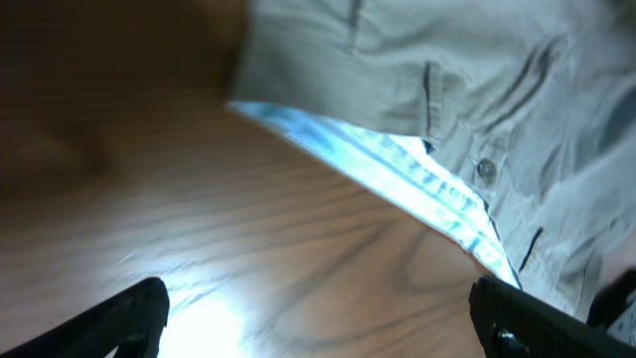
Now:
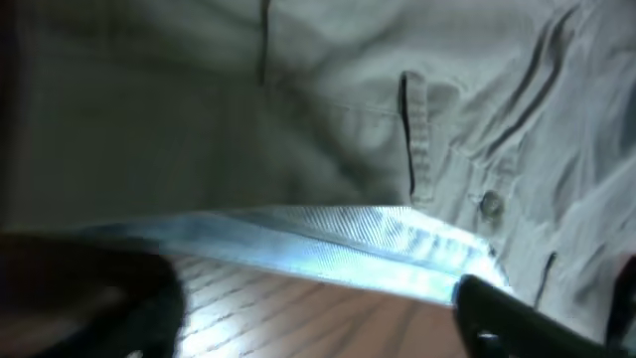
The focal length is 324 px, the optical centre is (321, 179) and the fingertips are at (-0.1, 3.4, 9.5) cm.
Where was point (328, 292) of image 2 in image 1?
[364, 199]
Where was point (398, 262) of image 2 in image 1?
[416, 187]
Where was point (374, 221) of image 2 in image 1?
[402, 154]
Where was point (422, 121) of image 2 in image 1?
[438, 91]
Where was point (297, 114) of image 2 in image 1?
[363, 75]
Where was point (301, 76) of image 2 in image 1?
[368, 53]
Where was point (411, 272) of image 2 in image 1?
[424, 201]
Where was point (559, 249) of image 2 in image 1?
[546, 225]
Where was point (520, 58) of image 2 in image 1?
[512, 65]
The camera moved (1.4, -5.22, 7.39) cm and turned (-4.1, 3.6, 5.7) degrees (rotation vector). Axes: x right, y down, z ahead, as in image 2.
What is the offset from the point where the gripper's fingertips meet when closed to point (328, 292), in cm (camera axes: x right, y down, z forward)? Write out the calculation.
In image 1: (364, 199)
Lens distortion: small
With the camera's turn undone = (364, 199) rotated by (4.1, -3.6, -5.7) degrees = (344, 172)
Shift in y = 172 - 292 = -120 px
Pixels from centre = 172 - 179 = -7 px
Depth = (focal length * move down - pixels from centre * move ahead) / shift = (324 * (-5.22) - (-7) * 7.39) / (-120) = (-1691.28 - (-51.73)) / (-120) = -1639.55 / (-120) = 13.7 cm
Right of the camera = (x - centre x) * depth / focal length = (328 - 321) * 13.7 / 324 = 0.3 cm
Down from the camera = (y - centre y) * depth / focal length = (292 - 179) * 13.7 / 324 = 4.8 cm
Offset = (right, down, depth) - fingertips = (0.3, 4.8, 13.7) - (-0.1, 3.4, 9.5) = (0.4, 1.4, 4.2) cm
Between the fingers? no
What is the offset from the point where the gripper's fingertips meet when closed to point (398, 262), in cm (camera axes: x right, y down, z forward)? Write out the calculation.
In image 1: (416, 187)
Lens distortion: small
With the camera's turn undone = (416, 187) rotated by (4.1, -3.6, -5.7) degrees = (394, 156)
Shift in y = 156 - 262 = -106 px
Pixels from centre = 156 - 179 = -23 px
Depth = (focal length * move down - pixels from centre * move ahead) / shift = (324 * (-5.22) - (-23) * 7.39) / (-106) = (-1691.28 - (-169.97)) / (-106) = -1521.31 / (-106) = 14.4 cm
Right of the camera = (x - centre x) * depth / focal length = (398 - 321) * 14.4 / 324 = 3.4 cm
Down from the camera = (y - centre y) * depth / focal length = (262 - 179) * 14.4 / 324 = 3.7 cm
Offset = (right, down, depth) - fingertips = (3.4, 3.7, 14.4) - (-0.1, 3.4, 9.5) = (3.5, 0.3, 4.9) cm
Between the fingers? no
